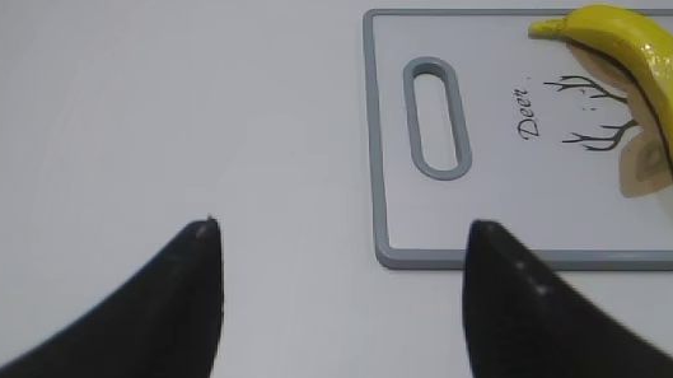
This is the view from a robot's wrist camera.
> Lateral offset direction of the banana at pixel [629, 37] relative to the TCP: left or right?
right
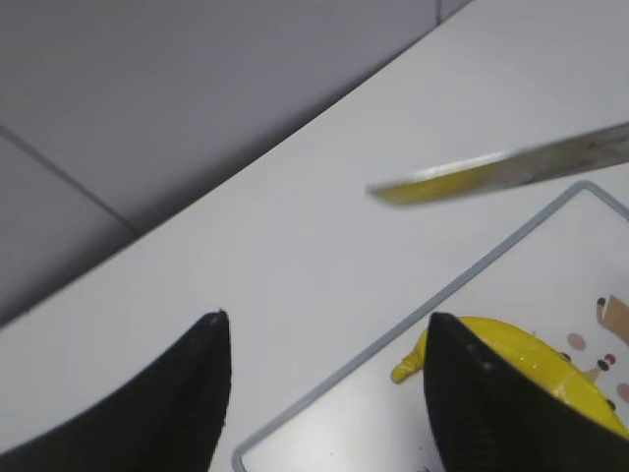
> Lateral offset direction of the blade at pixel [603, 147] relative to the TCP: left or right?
right
